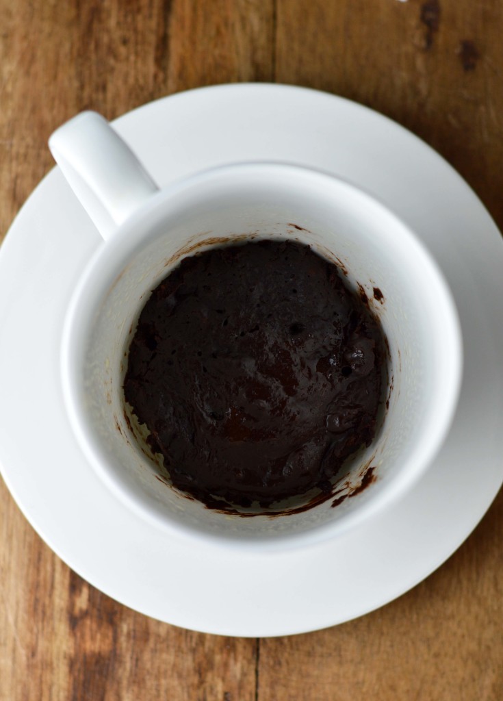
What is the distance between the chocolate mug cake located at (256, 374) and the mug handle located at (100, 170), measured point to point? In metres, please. approx 0.077 metres
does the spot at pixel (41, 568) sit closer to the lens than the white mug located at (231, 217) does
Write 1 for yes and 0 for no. 0
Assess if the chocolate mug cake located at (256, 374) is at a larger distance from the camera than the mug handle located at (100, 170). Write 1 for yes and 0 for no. 1
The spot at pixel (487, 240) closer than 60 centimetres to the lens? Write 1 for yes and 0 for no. 1
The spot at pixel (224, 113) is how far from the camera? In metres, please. Close to 0.268 metres.
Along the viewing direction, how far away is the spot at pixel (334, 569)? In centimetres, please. Maybe 26.6 centimetres.
